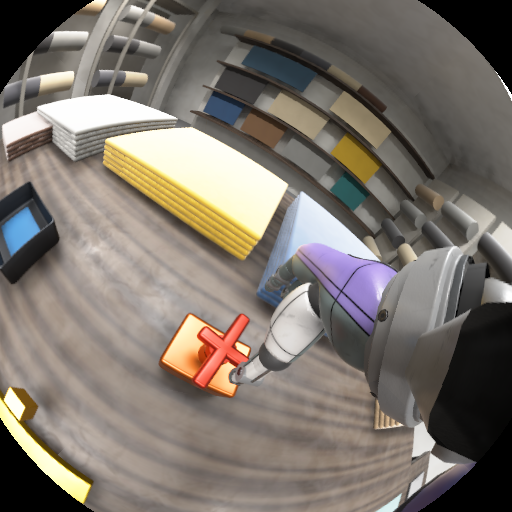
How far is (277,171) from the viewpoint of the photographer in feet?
10.24

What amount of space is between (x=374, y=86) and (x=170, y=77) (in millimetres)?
3955

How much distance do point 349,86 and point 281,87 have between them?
3.479ft

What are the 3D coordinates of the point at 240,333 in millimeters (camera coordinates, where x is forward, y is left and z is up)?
(169, 15, -76)

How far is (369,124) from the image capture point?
1.96 m

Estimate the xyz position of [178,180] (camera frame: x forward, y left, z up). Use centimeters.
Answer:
(32.0, 15.4, 15.0)

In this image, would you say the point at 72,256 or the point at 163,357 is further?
the point at 72,256

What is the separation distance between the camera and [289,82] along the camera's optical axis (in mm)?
1922

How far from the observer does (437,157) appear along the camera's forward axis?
214.9 centimetres

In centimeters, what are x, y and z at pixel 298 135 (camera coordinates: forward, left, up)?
(246.1, -68.9, 195.4)

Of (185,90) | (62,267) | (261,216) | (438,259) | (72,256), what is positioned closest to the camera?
(438,259)

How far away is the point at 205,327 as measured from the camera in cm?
15.5

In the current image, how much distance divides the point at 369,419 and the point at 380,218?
368.8 centimetres

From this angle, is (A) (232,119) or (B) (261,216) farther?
(A) (232,119)

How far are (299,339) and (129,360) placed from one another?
224 mm

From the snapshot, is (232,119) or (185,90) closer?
(232,119)

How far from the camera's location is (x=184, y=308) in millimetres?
261

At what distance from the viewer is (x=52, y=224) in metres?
0.15

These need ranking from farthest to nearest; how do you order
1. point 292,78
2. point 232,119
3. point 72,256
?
point 232,119, point 292,78, point 72,256

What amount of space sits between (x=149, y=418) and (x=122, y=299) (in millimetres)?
170

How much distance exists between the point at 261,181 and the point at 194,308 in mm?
420

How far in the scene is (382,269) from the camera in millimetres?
62

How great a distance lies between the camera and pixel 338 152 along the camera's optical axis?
243.0cm
